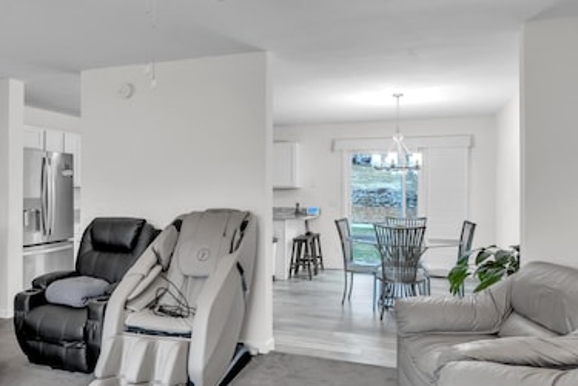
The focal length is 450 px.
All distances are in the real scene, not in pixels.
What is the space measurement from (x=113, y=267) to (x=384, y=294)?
2.67 meters

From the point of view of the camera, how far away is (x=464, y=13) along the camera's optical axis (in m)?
2.87

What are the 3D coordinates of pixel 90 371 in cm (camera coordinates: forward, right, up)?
(304, -139, -124)

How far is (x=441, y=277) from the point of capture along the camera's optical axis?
684 cm

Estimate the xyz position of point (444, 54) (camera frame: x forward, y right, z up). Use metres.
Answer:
(3.75, 1.25, 1.12)

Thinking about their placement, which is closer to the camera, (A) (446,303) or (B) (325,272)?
(A) (446,303)

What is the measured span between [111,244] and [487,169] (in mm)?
5458

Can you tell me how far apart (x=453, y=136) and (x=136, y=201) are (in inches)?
193

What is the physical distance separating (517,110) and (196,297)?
4.11 m

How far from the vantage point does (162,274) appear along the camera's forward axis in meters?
3.19

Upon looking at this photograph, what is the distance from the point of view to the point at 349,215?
742cm

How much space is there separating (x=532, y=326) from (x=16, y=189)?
15.0ft

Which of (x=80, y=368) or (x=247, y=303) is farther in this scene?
(x=247, y=303)

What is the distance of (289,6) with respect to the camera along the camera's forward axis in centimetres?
272

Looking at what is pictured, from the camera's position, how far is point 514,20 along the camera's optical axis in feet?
9.90

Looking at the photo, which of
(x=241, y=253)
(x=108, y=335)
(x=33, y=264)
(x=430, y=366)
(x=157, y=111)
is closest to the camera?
(x=430, y=366)

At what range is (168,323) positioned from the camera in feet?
8.92

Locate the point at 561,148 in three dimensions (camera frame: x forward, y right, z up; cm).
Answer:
(301, 173, 28)

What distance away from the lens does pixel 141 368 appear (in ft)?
8.18

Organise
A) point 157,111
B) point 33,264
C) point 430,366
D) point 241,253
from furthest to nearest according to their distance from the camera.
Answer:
point 33,264 → point 157,111 → point 241,253 → point 430,366

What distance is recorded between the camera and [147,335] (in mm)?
2693

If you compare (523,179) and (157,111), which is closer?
(523,179)

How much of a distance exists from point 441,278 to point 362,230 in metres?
1.39
